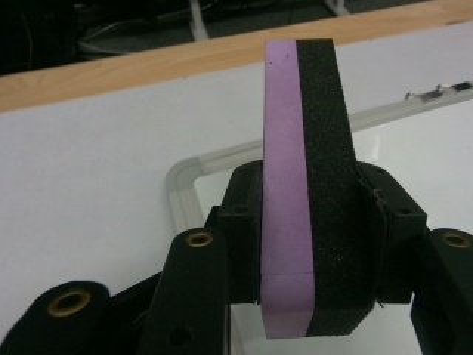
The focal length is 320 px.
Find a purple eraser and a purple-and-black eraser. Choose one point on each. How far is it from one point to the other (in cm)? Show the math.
Purple eraser: pixel (287, 269), depth ≈ 7.3 cm
Purple-and-black eraser: pixel (315, 274), depth ≈ 7.3 cm
Difference across the image ≈ 0.6 cm
Depth difference = 7.3 − 7.3 = 0.0 cm
Total distance = √(difference across the image² + depth difference²) = √(0.6² + 0.0²) = 0.6 cm
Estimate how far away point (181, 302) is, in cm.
5.2
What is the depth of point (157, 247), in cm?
19.1
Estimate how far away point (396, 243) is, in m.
0.071
